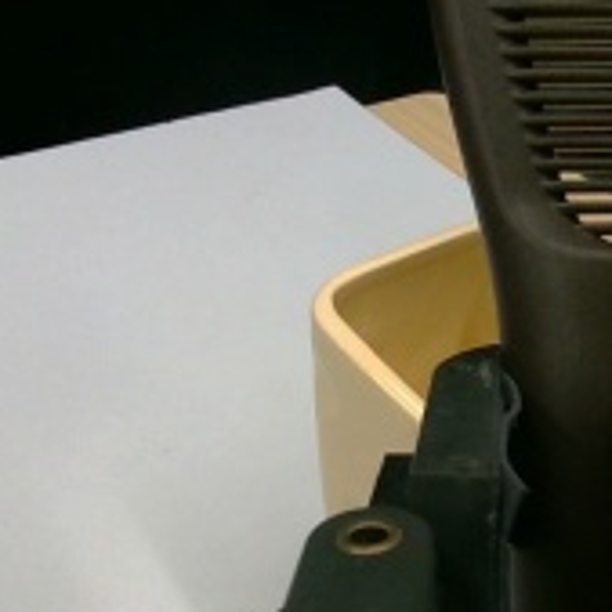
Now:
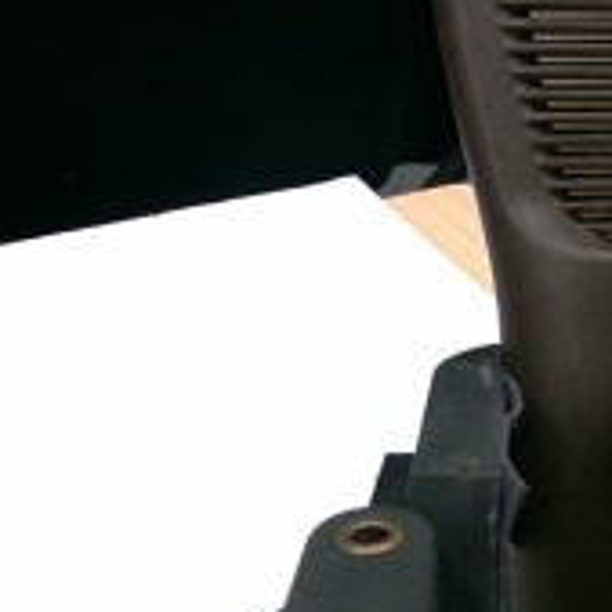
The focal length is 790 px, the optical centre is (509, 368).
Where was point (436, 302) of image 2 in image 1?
[413, 186]
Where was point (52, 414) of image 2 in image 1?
[111, 276]
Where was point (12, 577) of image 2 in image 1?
[102, 383]
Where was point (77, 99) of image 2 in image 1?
[73, 44]
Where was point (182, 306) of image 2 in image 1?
[203, 195]
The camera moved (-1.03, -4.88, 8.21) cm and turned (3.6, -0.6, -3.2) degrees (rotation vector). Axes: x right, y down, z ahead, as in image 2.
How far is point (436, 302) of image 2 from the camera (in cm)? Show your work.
Same point in image 1: (413, 186)
Lens distortion: small
Corrected for the turn = (413, 186) rotated by (-3.6, 0.6, 3.2) degrees = (431, 233)
Shift in y = 233 − 302 = -69 px
Pixels from centre = 233 − 368 = -135 px
Depth = (focal length × move down − pixels from centre × move ahead) / shift = (790 × (-4.88) − (-135) × 8.21) / (-69) = (-3855.2 − (-1108.35)) / (-69) = -2746.85 / (-69) = 39.8 cm
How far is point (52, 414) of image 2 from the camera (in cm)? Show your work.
Same point in image 1: (111, 276)
Lens distortion: small
Corrected for the turn = (111, 276) rotated by (-3.6, 0.6, 3.2) degrees = (128, 305)
Shift in y = 305 − 414 = -109 px
Pixels from centre = 305 − 368 = -63 px
Depth = (focal length × move down − pixels from centre × move ahead) / shift = (790 × (-4.88) − (-63) × 8.21) / (-109) = (-3855.2 − (-517.23)) / (-109) = -3337.97 / (-109) = 30.6 cm
